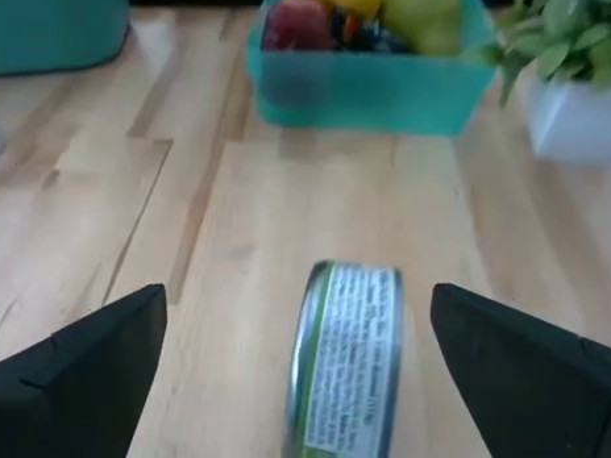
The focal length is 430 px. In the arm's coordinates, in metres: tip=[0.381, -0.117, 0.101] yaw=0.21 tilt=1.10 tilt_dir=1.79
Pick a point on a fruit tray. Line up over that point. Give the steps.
Fruit tray: at (365, 82)
Where the gripper would land: (297, 369)
Offset right in the image: about 0.065 m
Offset up in the image: about 0.232 m
Image right, in the arm's axes = (cos(yaw), sin(yaw)) = (cos(0.21), sin(0.21)) = (0.978, 0.208)
Image up, in the arm's axes = (-sin(yaw), cos(yaw)) = (-0.208, 0.978)
Move = offset right * image right + offset up * image up = 0.065 * (0.978, 0.208) + 0.232 * (-0.208, 0.978) = (0.015, 0.240) m
New position = tip + move = (0.381, -0.117) + (0.015, 0.240) = (0.396, 0.123) m
Distance to move = sqrt(0.015^2 + 0.240^2) = 0.240 m
Lined up to begin with (within 0.02 m)? 0.240 >= 0.02, so no
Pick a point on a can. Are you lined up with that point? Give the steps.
Can: at (346, 361)
Where the gripper would land: (297, 369)
Offset right in the image: about 0.016 m
Offset up in the image: about 0.001 m
Image right, in the arm's axes = (cos(yaw), sin(yaw)) = (cos(0.21), sin(0.21)) = (0.978, 0.208)
Image up, in the arm's axes = (-sin(yaw), cos(yaw)) = (-0.208, 0.978)
Move = offset right * image right + offset up * image up = 0.016 * (0.978, 0.208) + 0.001 * (-0.208, 0.978) = (0.015, 0.004) m
New position = tip + move = (0.381, -0.117) + (0.015, 0.004) = (0.396, -0.113) m
Distance to move = sqrt(0.015^2 + 0.004^2) = 0.016 m
Lined up (within 0.02 m)? 0.016 < 0.02, so yes
